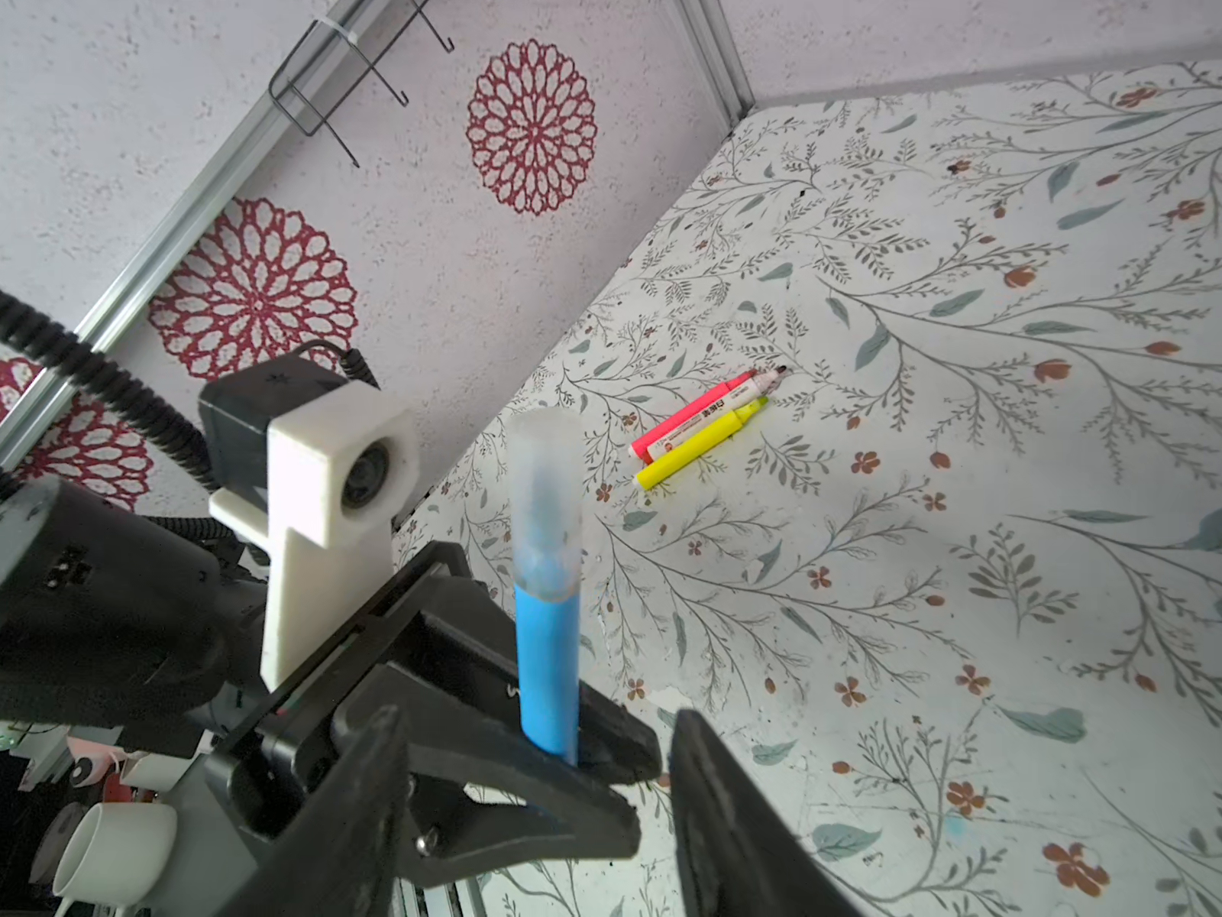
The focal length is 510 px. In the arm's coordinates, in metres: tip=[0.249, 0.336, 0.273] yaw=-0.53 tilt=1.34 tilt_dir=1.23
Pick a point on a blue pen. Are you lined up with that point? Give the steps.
Blue pen: pixel (546, 437)
Going straight down, the gripper lands at: (881, 895)
Offset right in the picture ~ 0.026 m (as if seen from straight overhead; perspective puts the point's pixel left of the landing spot)
Offset up in the picture ~ 0.035 m
Picture right, in the arm's axes = (cos(yaw), sin(yaw)) = (cos(-0.53), sin(-0.53)) = (0.863, -0.506)
Picture up, in the arm's axes = (-sin(yaw), cos(yaw)) = (0.506, 0.863)
Move = offset right * picture right + offset up * picture up = 0.026 * (0.863, -0.506) + 0.035 * (0.506, 0.863) = (0.040, 0.017) m
New position = tip + move = (0.249, 0.336) + (0.040, 0.017) = (0.289, 0.353) m
Distance to move = sqrt(0.040**2 + 0.017**2) = 0.043 m
Lined up (within 0.02 m)? 0.043 >= 0.02, so no
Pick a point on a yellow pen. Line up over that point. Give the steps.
Yellow pen: pixel (735, 418)
Going straight down, the gripper lands at: (881, 895)
Offset right in the picture ~ 0.023 m (as if seen from straight overhead; perspective puts the point's pixel left of the landing spot)
Offset up in the picture ~ 0.272 m
Picture right, in the arm's axes = (cos(yaw), sin(yaw)) = (cos(-0.53), sin(-0.53)) = (0.863, -0.506)
Picture up, in the arm's axes = (-sin(yaw), cos(yaw)) = (0.506, 0.863)
Move = offset right * picture right + offset up * picture up = 0.023 * (0.863, -0.506) + 0.272 * (0.506, 0.863) = (0.157, 0.223) m
New position = tip + move = (0.249, 0.336) + (0.157, 0.223) = (0.406, 0.559) m
Distance to move = sqrt(0.157**2 + 0.223**2) = 0.273 m
Lined up before the move (within 0.02 m)? 0.273 >= 0.02, so no
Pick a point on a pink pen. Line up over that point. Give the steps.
Pink pen: pixel (689, 412)
Going straight down, the gripper lands at: (881, 895)
Offset right in the picture ~ -0.010 m
Offset up in the picture ~ 0.299 m
Picture right, in the arm's axes = (cos(yaw), sin(yaw)) = (cos(-0.53), sin(-0.53)) = (0.863, -0.506)
Picture up, in the arm's axes = (-sin(yaw), cos(yaw)) = (0.506, 0.863)
Move = offset right * picture right + offset up * picture up = -0.010 * (0.863, -0.506) + 0.299 * (0.506, 0.863) = (0.143, 0.263) m
New position = tip + move = (0.249, 0.336) + (0.143, 0.263) = (0.392, 0.599) m
Distance to move = sqrt(0.143**2 + 0.263**2) = 0.299 m
Lined up before the move (within 0.02 m)? 0.299 >= 0.02, so no
